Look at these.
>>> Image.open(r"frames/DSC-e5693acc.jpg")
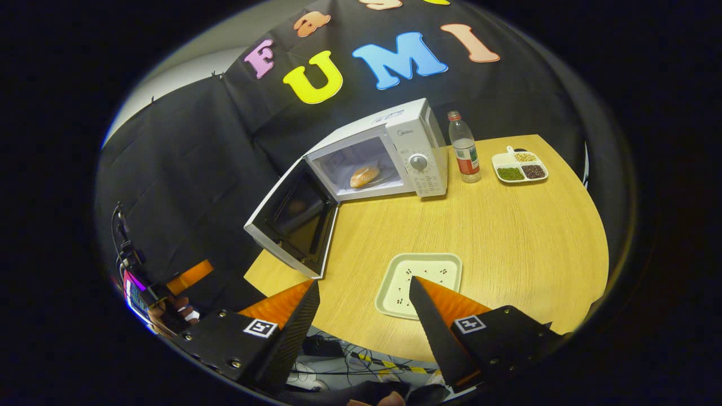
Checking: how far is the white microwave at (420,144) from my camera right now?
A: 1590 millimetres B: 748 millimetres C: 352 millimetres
C
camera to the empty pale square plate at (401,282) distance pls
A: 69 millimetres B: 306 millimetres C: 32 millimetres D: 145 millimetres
B
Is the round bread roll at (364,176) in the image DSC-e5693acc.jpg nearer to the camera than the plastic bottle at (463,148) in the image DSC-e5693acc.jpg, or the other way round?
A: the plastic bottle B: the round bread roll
A
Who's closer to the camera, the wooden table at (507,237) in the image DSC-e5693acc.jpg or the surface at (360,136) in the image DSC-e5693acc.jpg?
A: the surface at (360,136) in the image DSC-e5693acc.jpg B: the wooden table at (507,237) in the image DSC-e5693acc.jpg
B
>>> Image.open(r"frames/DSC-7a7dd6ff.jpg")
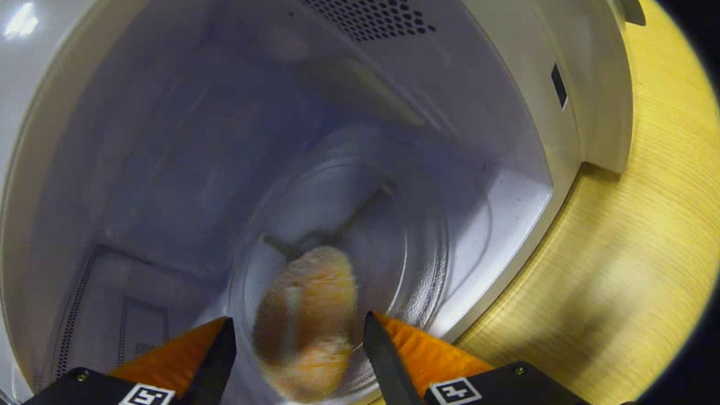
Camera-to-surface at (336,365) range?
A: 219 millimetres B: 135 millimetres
B
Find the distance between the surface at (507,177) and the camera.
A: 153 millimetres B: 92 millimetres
A
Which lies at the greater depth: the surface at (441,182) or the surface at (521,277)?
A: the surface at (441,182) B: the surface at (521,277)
A
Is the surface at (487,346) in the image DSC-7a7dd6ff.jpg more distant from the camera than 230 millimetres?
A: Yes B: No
B
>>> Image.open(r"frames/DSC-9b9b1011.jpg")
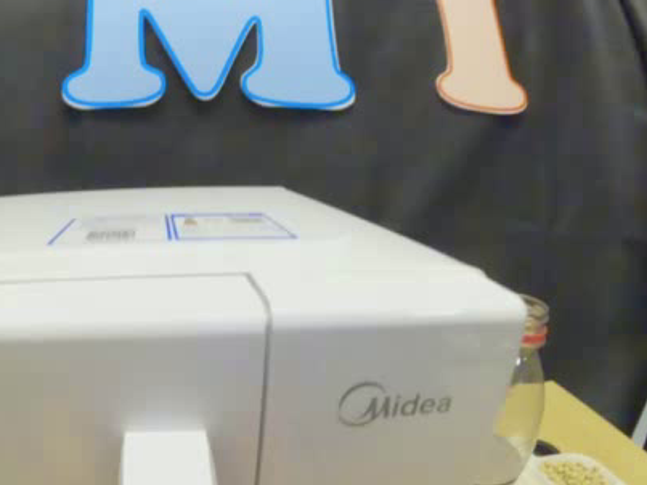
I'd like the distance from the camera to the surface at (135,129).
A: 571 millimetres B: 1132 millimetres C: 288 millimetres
A
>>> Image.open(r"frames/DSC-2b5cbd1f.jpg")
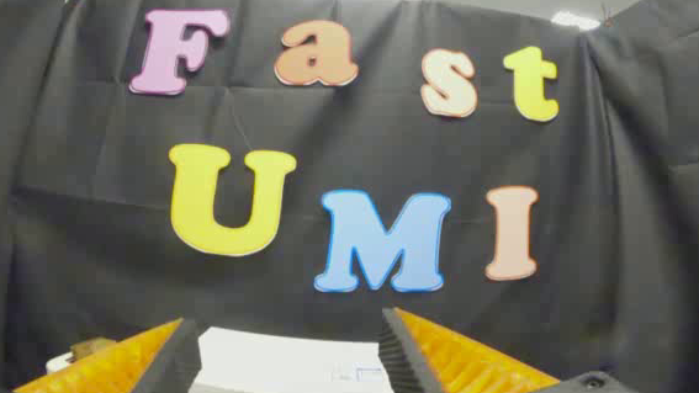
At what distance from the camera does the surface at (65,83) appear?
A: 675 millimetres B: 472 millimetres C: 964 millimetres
C
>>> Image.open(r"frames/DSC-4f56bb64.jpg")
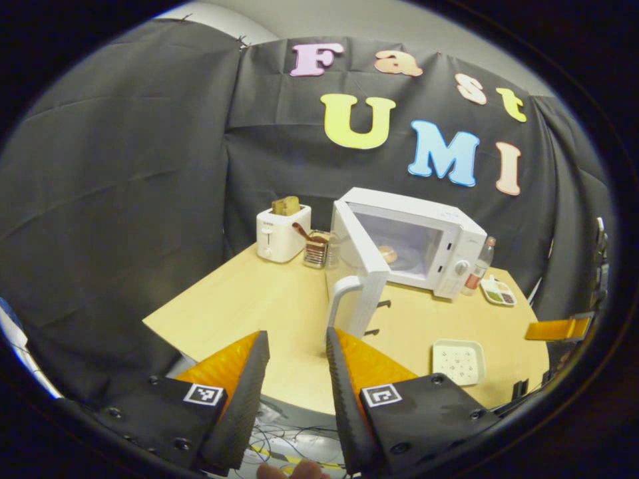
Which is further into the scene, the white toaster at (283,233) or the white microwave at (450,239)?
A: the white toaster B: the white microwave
A
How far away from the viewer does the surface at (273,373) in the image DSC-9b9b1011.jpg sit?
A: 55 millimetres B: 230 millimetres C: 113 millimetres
C
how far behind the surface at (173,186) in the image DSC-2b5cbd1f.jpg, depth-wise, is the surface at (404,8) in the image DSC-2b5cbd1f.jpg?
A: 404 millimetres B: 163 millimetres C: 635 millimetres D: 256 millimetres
D
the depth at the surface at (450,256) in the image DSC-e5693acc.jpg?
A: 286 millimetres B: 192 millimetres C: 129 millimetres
A
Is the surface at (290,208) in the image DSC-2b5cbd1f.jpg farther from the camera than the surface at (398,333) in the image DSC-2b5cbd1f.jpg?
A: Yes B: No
A
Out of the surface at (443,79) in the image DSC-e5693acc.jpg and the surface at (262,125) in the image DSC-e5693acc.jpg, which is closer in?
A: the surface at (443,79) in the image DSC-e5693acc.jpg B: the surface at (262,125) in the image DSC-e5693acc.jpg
A
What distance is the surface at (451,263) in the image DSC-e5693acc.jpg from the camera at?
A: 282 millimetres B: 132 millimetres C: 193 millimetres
A
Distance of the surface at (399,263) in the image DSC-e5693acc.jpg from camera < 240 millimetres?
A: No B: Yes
A
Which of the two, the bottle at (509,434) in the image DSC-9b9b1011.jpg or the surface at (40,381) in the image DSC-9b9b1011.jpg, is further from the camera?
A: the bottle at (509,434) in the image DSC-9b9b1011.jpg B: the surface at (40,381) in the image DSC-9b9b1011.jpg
A
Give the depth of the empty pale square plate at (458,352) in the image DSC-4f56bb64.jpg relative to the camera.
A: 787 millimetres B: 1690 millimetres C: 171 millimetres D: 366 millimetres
D
